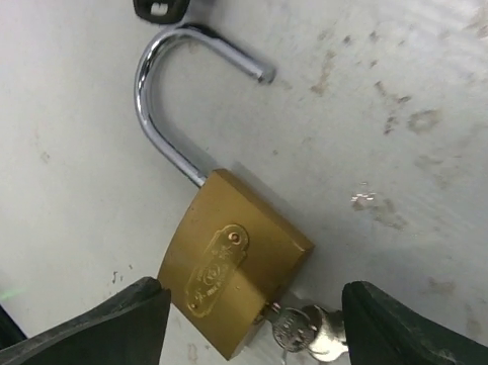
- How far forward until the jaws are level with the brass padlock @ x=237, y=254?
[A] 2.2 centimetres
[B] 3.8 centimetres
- [A] 2.2 centimetres
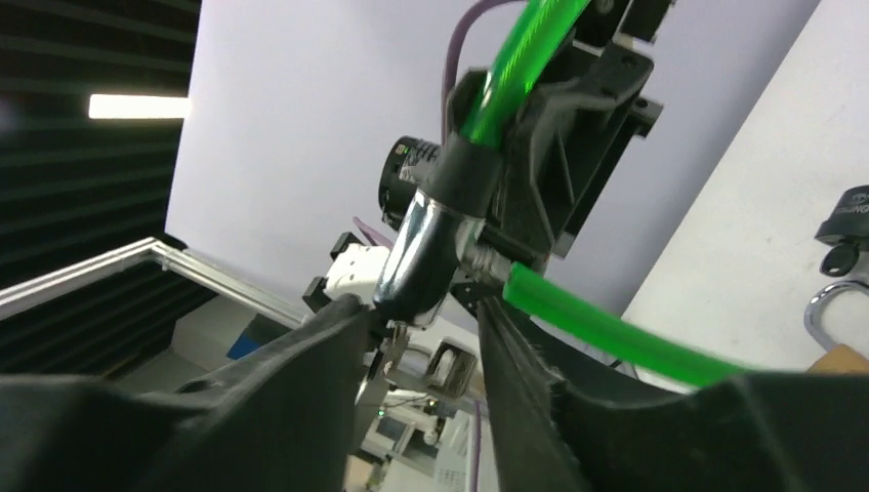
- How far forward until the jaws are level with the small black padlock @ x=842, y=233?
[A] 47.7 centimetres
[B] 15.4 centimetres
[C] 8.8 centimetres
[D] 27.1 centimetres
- [B] 15.4 centimetres
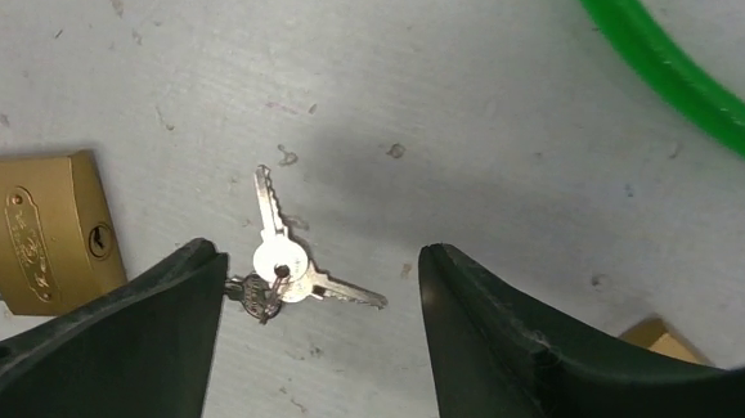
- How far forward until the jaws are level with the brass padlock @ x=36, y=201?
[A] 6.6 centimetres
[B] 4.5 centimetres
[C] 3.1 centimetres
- [B] 4.5 centimetres
